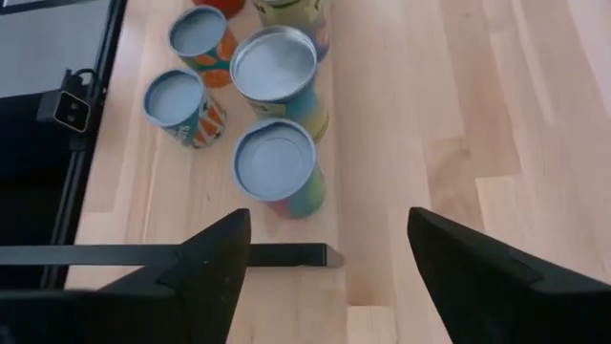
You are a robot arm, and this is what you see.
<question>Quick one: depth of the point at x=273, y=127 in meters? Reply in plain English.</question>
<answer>The point at x=273, y=127 lies at roughly 0.239 m from the camera.</answer>
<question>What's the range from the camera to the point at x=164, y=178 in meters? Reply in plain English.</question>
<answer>Along the camera's viewing axis, the point at x=164, y=178 is 0.333 m out.</answer>
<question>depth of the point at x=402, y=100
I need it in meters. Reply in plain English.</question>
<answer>In camera coordinates, the point at x=402, y=100 has a depth of 0.366 m.</answer>
